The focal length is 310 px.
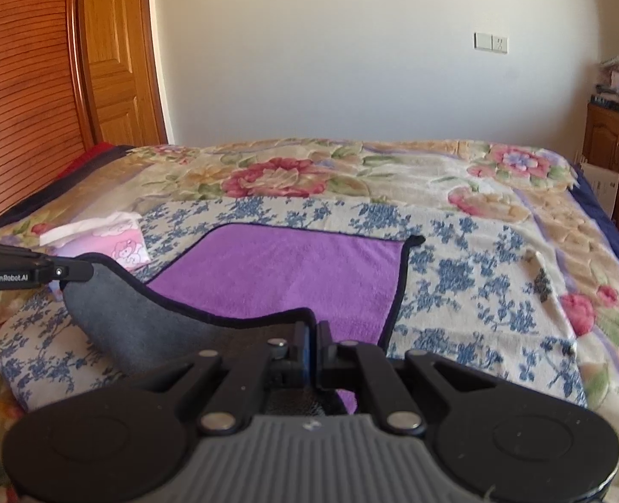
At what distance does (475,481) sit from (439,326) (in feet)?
0.832

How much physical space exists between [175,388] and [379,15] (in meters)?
1.651

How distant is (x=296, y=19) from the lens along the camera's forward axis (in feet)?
4.241

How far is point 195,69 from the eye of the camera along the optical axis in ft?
5.199

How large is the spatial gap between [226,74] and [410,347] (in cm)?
179.4

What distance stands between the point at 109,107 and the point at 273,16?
3.317 feet

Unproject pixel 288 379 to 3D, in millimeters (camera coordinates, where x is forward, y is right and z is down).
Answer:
(90, -6, 39)

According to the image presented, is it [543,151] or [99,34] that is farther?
[99,34]

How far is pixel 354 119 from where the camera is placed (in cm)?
151.6

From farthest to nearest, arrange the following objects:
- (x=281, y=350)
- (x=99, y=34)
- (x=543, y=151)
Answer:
(x=99, y=34) > (x=543, y=151) > (x=281, y=350)

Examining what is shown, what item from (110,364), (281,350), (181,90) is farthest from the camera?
(181,90)

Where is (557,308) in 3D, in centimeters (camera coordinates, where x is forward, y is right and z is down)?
(25.3, 26.1, 6.0)

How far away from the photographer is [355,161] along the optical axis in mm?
761

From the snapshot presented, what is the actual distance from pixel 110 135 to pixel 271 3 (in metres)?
1.115

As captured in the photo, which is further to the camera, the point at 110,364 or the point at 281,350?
the point at 110,364

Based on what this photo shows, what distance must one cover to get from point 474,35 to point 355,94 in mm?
699

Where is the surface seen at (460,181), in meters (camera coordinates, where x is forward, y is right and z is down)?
(0.609, 0.322, -0.150)

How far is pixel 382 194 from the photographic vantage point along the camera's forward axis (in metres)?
0.593

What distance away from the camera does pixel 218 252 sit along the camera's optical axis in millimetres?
400

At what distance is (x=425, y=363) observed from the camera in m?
0.080

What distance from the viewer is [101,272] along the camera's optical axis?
0.761 feet

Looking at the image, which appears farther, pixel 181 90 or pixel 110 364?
pixel 181 90

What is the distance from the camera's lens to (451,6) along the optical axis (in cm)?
103.7
